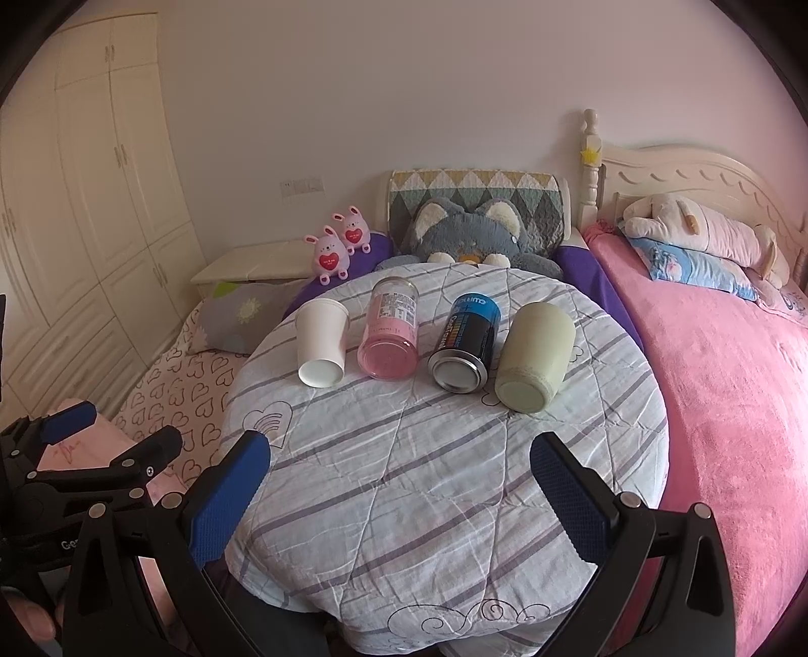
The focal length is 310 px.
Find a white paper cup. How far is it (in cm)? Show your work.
Location: (321, 322)
Edges: (322, 297), (322, 387)
Span in the image = 387 - 297 = 90 px
Physical span ~ 11.0 cm
Distance from the camera = focal length * physical span / span in the image = 310 * 11.0 / 90 = 37.9 cm
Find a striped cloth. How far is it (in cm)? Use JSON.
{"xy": [399, 514], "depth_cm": 23.4}
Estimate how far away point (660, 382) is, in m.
0.49
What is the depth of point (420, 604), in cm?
17.2
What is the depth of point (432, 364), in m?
0.32
